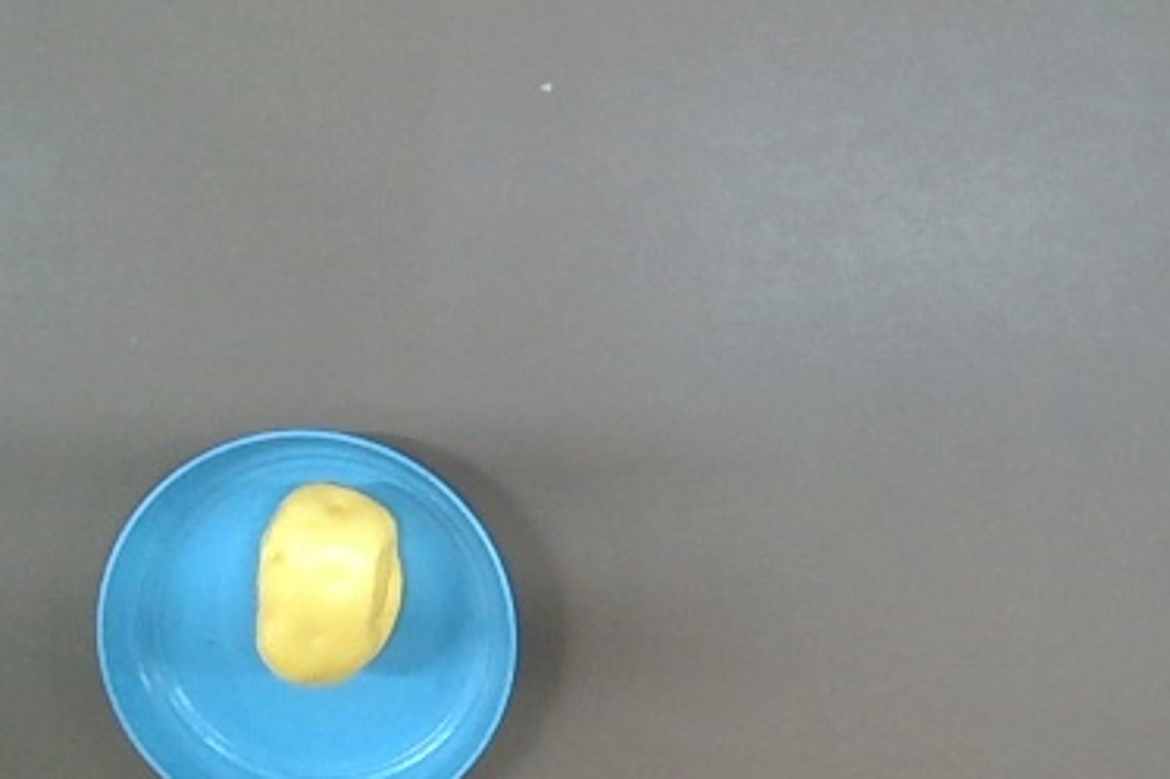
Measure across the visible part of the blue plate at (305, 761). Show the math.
Real size ≈ 19.5 cm
Edge pixels: (164, 777), (449, 492)
Apparent size = sqrt((449 - 164)^2 + (777 - 492)^2) = 403 px
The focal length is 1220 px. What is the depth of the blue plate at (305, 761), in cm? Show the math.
Distance from the camera = focal length * real size / apparent size = 1220 * 19.5 / 403 = 59.0 cm
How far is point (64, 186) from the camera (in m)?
0.57
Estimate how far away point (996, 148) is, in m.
0.58
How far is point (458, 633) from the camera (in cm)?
58.8
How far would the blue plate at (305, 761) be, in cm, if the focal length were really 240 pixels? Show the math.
Distance from the camera = focal length * real size / apparent size = 240 * 19.5 / 403 = 11.6 cm
